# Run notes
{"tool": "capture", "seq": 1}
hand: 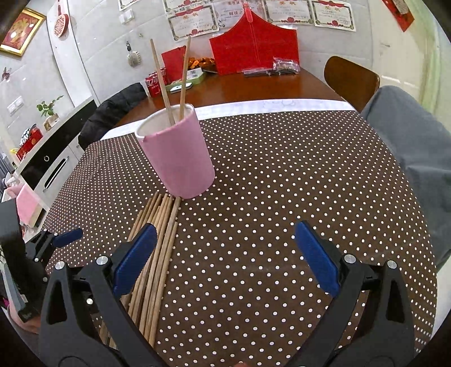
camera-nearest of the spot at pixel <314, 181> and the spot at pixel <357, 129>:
The spot at pixel <314, 181>
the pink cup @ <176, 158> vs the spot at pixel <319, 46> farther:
The spot at pixel <319, 46>
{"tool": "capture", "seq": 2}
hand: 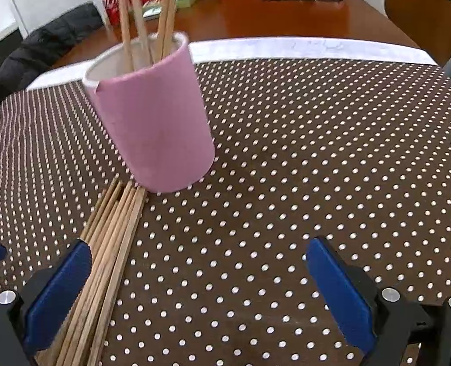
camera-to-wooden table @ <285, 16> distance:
47.2 centimeters
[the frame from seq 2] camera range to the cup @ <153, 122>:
17.1 centimeters
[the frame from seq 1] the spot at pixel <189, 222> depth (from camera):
21.5 centimeters
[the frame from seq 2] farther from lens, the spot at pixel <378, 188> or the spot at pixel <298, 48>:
The spot at pixel <298, 48>
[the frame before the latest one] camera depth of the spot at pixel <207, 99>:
51.6 centimeters
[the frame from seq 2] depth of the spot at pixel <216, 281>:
17.2 centimeters
